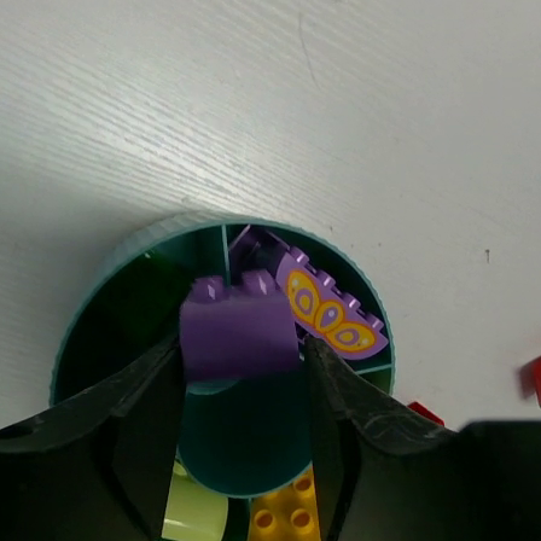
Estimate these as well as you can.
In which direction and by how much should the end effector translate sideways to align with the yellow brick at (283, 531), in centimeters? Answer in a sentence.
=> Relative to the jaws, the side-to-side position of the yellow brick at (283, 531) is 1.5 cm to the right.
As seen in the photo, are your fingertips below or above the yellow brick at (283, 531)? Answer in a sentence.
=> In the photo, the fingertips are above the yellow brick at (283, 531).
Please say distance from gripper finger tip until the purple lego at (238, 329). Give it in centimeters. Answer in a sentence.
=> From the end effector fingertips to the purple lego at (238, 329) it is 0.7 cm.
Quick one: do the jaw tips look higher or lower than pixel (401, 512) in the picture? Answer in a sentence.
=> In the picture, the jaw tips appear higher than pixel (401, 512).
